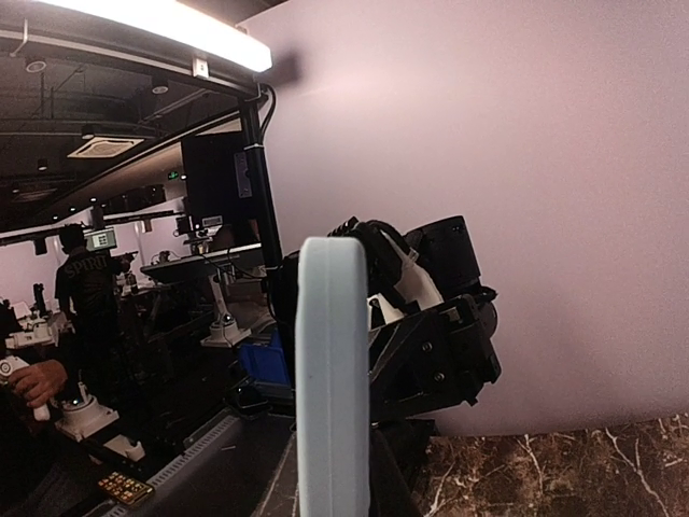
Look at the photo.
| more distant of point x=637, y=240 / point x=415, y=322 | Point x=637, y=240 |
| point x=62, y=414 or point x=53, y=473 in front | Point x=53, y=473 |
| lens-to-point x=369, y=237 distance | 24.7 cm |
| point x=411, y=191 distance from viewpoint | 63.5 cm |
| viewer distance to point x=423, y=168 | 61.7 cm |
